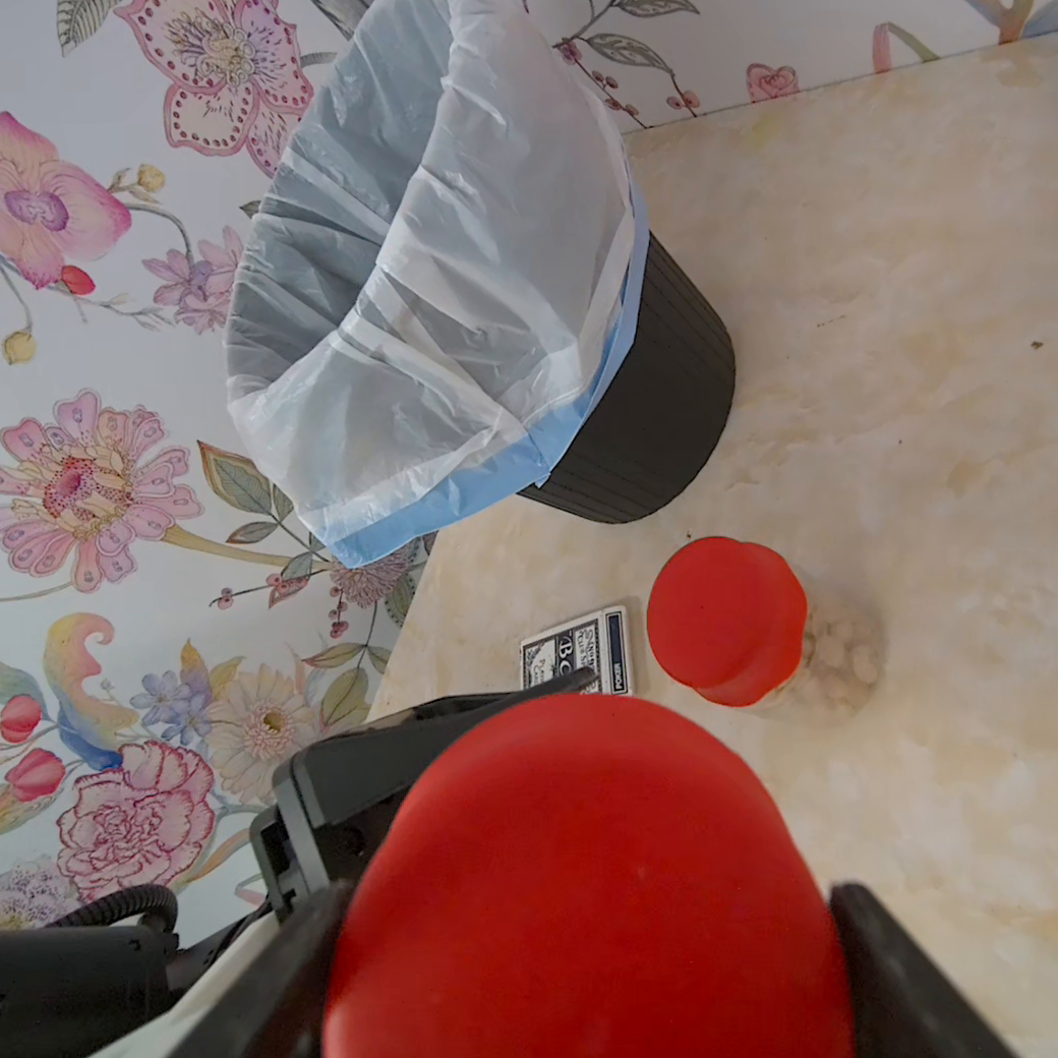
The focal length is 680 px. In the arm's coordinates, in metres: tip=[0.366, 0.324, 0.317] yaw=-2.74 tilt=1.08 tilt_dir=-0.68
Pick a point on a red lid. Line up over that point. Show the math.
Red lid: at (729, 600)
Going straight down, the gripper lands at: (1046, 905)
Gap right in the picture ≈ -0.071 m
Gap up in the picture ≈ 0.113 m
Picture right, in the arm's axes = (cos(yaw), sin(yaw)) = (cos(-2.74), sin(-2.74)) = (-0.920, -0.391)
Picture up, in the arm's axes = (-sin(yaw), cos(yaw)) = (0.391, -0.920)
Move = gap right × picture right + gap up × picture up = -0.071 × (-0.920, -0.391) + 0.113 × (0.391, -0.920) = (0.110, -0.076) m
New position = tip + move = (0.366, 0.324) + (0.110, -0.076) = (0.476, 0.248) m
Length of the move = √(0.110² + (-0.076)²) = 0.134 m
Lined up before the move (within 0.02 m)? 0.134 ≥ 0.02, so no
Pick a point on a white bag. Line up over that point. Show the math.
White bag: at (438, 248)
Going straight down, the gripper lands at: (1046, 905)
Gap right in the picture ≈ -0.119 m
Gap up in the picture ≈ 0.231 m
Picture right, in the arm's axes = (cos(yaw), sin(yaw)) = (cos(-2.74), sin(-2.74)) = (-0.920, -0.391)
Picture up, in the arm's axes = (-sin(yaw), cos(yaw)) = (0.391, -0.920)
Move = gap right × picture right + gap up × picture up = -0.119 × (-0.920, -0.391) + 0.231 × (0.391, -0.920) = (0.200, -0.166) m
New position = tip + move = (0.366, 0.324) + (0.200, -0.166) = (0.566, 0.158) m
Length of the move = √(0.200² + (-0.166)²) = 0.260 m
Lined up before the move (within 0.02 m)? 0.260 ≥ 0.02, so no
